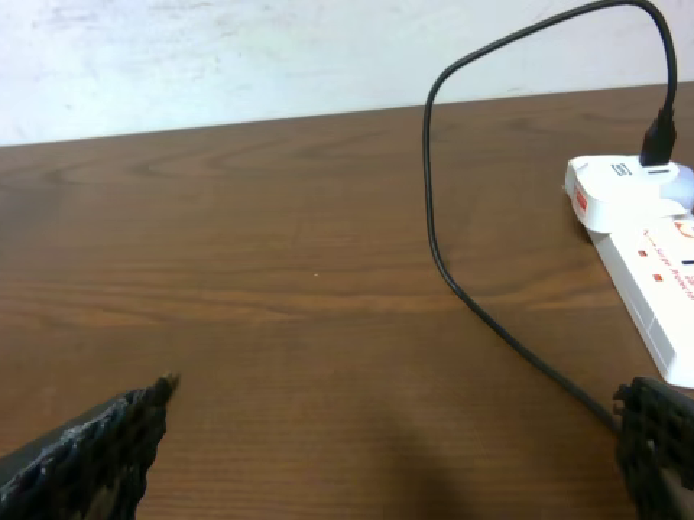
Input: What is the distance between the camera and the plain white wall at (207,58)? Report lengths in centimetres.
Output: The camera is 55.8cm from the plain white wall at (207,58).
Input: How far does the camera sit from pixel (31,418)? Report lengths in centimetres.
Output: Maybe 29.0cm.
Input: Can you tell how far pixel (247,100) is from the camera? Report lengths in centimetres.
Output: 58.7cm, roughly.
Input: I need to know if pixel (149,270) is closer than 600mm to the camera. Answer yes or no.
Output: yes
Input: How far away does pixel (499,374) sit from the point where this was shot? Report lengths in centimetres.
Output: 25.3cm or so.
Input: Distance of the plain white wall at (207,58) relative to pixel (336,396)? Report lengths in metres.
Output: They're about 0.458m apart.
